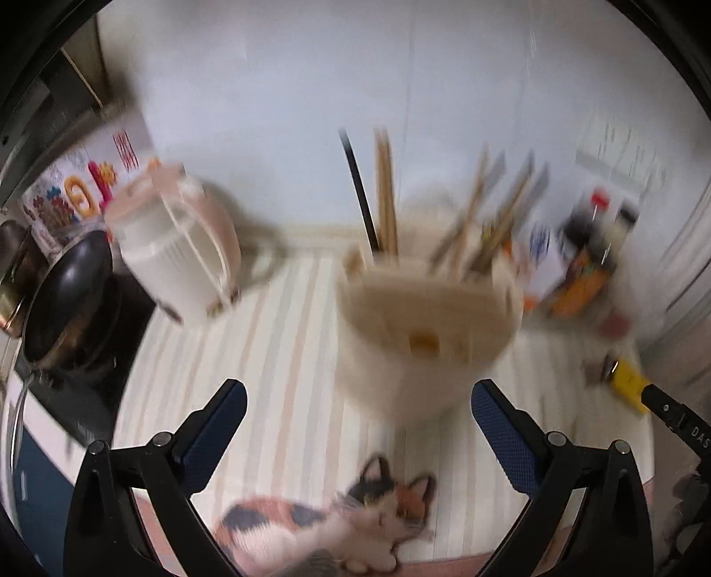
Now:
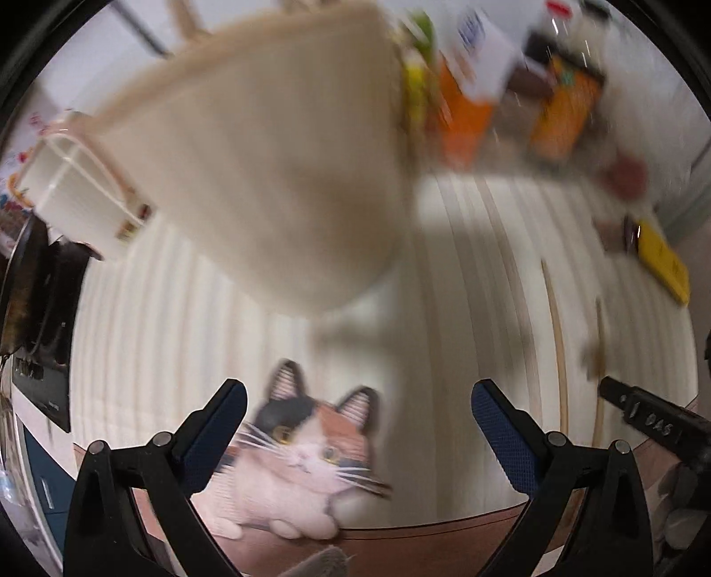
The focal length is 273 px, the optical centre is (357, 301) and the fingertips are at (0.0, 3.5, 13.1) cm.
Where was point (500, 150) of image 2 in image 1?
[529, 321]
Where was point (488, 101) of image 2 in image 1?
[535, 299]
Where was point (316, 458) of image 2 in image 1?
[389, 516]
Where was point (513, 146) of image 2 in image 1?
[538, 315]
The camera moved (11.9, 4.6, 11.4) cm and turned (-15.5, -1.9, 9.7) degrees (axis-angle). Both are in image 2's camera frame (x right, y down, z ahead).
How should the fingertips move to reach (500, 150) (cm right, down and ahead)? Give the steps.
Same point in image 1: (529, 321)
Lens distortion: too large to triangulate
Depth by eye ≈ 21.2 cm
Right of the camera ≈ 14.1 cm
Down from the camera ≈ -14.9 cm
From the fingertips = (right, down, depth) − fingertips = (14.1, -14.9, 21.2) − (0.0, 3.5, 13.1) = (14.1, -18.4, 8.1) cm
Between the fingers? no
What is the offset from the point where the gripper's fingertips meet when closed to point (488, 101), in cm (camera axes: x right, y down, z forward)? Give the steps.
Same point in image 1: (535, 299)
Lens distortion: too large to triangulate
Depth by eye ≈ 14.8 cm
Right of the camera ≈ 9.9 cm
Down from the camera ≈ -15.2 cm
From the fingertips = (right, down, depth) − fingertips = (9.9, -15.2, 14.8) − (0.0, 3.5, 13.1) = (9.9, -18.7, 1.7) cm
Between the fingers? no
